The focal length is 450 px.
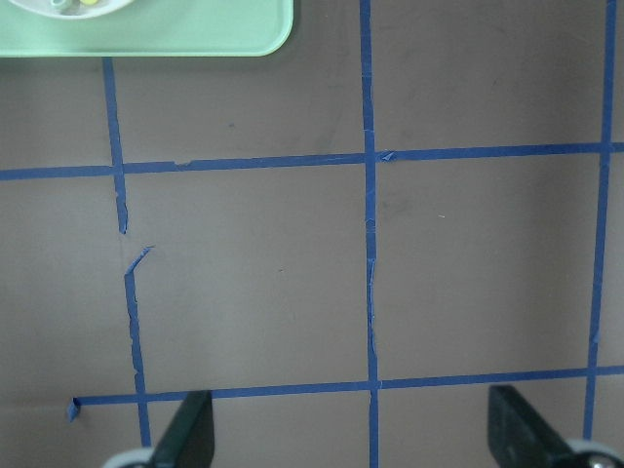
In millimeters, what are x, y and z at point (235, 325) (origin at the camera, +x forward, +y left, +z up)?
(477, 82, -94)

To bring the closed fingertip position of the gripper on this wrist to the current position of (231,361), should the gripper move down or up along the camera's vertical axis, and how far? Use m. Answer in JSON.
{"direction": "down", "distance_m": 0.077}

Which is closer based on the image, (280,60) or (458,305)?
(280,60)

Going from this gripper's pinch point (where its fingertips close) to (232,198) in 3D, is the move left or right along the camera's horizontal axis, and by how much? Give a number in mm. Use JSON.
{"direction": "left", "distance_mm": 93}

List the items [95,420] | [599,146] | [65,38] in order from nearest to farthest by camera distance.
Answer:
[65,38] → [599,146] → [95,420]

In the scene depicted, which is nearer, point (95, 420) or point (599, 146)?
point (599, 146)

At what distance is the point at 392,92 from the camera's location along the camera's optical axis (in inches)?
17.28

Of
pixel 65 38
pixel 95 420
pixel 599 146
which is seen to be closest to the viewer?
pixel 65 38

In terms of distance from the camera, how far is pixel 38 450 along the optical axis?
1.626 feet

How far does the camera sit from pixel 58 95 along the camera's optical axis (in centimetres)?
42.7

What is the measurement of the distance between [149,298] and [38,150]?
17.9 cm

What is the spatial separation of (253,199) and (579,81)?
34.2 centimetres

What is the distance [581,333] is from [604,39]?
30.5 centimetres

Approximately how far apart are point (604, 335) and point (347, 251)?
30.3 centimetres

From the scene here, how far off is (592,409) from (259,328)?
389mm

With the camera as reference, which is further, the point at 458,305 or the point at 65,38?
the point at 458,305

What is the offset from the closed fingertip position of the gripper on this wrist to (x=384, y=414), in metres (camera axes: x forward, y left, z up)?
(0.343, -0.067, -0.142)

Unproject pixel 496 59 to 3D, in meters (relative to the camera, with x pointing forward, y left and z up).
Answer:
(0.437, -0.177, 0.170)

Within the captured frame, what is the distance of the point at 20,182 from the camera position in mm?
441

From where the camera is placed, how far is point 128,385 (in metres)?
0.485

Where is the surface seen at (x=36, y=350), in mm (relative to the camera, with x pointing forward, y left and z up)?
(474, 291, -121)

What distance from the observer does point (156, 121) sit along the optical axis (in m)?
0.435

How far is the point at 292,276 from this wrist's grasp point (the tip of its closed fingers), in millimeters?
311

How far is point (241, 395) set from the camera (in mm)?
492

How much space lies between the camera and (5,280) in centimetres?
45.8

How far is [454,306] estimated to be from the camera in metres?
0.483

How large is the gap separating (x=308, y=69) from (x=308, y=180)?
106 mm
